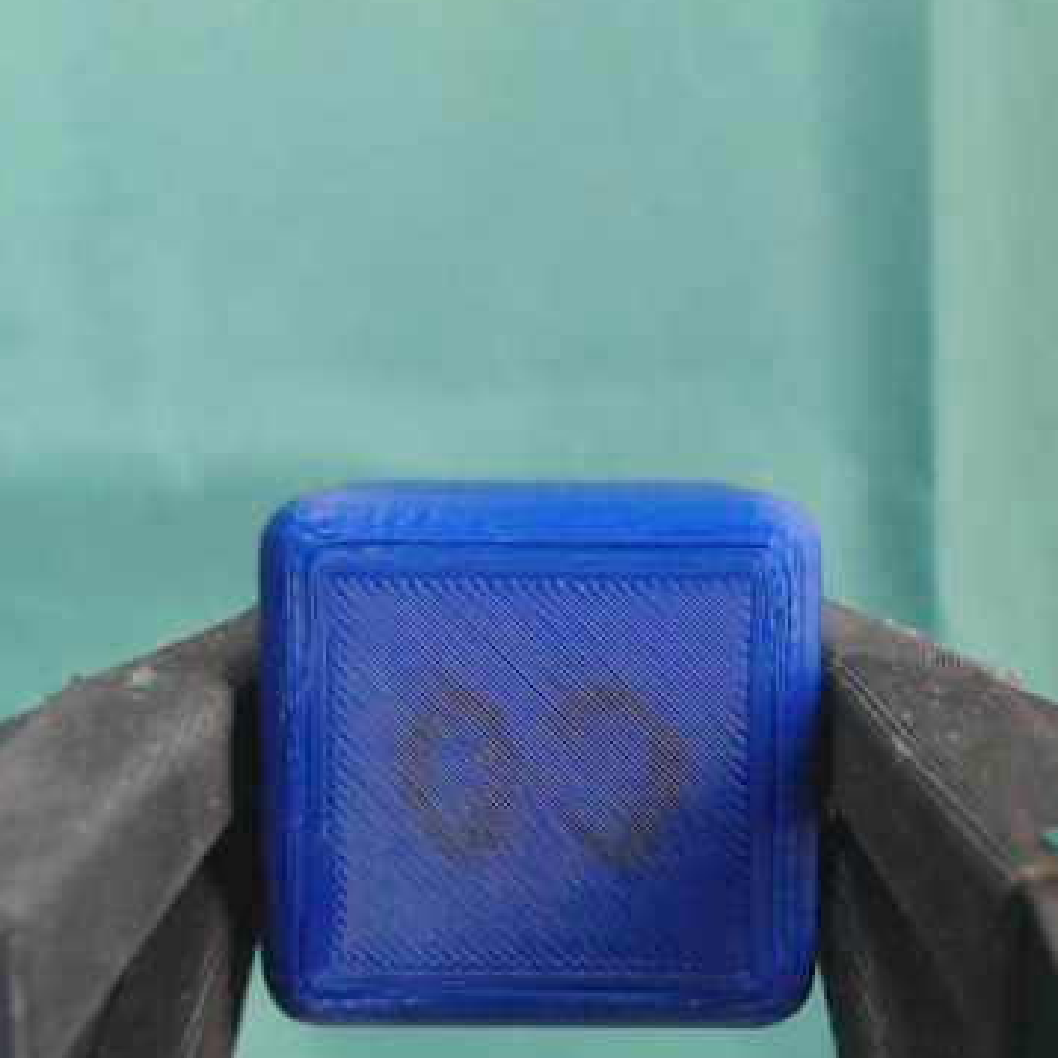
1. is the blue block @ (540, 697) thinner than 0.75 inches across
no
